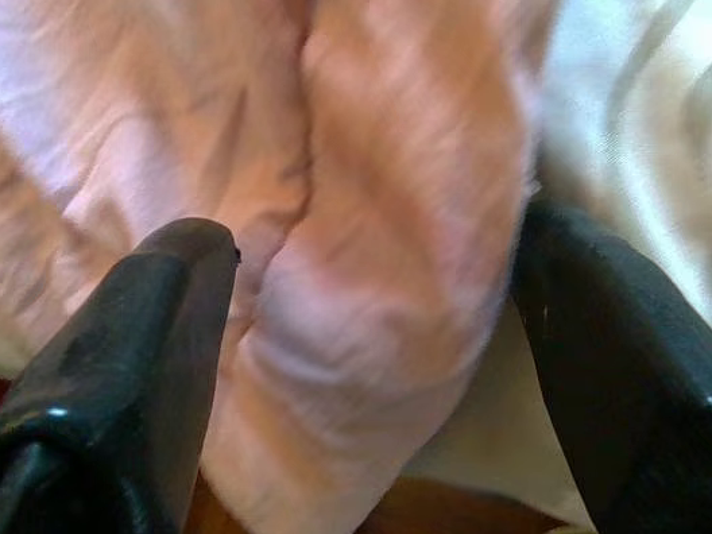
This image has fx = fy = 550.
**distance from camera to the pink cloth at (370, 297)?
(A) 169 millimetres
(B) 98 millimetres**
B

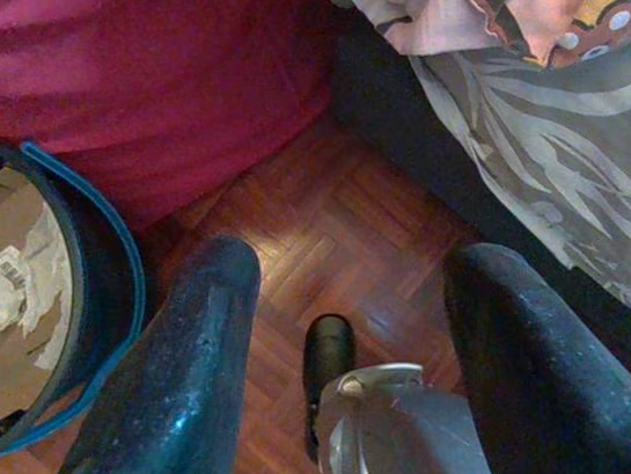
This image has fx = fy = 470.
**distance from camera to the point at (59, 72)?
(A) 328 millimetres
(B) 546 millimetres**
A

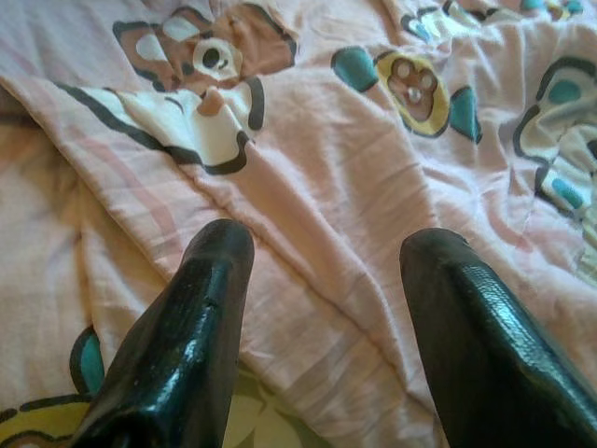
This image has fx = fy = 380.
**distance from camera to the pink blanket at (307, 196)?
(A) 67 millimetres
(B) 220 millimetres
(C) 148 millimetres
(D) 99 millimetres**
B

